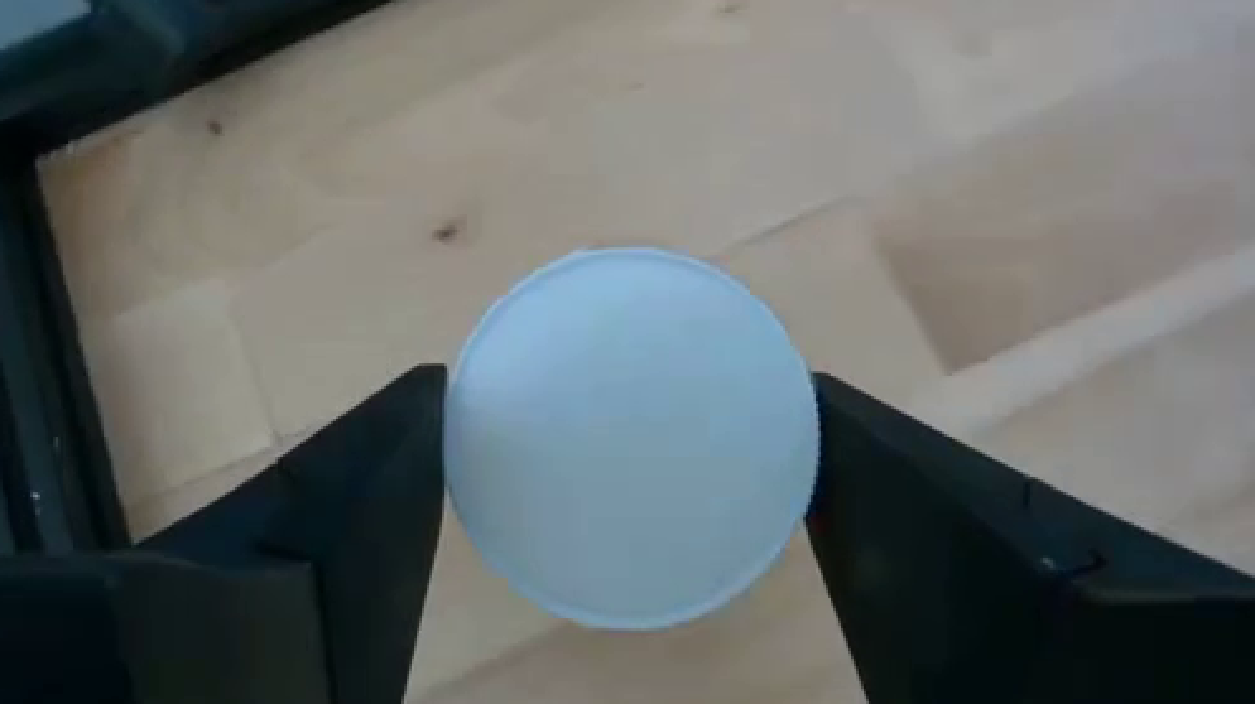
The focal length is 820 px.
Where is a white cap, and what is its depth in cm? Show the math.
Pixel: (630, 392)
Opposite edges: (632, 248), (632, 629)
Apparent size = 629 - 248 = 381 px
Real size ≈ 4.4 cm
Depth = focal length * real size / apparent size = 820 * 4.4 / 381 = 9.5 cm
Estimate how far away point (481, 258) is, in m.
0.201
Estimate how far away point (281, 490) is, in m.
0.071
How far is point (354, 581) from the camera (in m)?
0.071
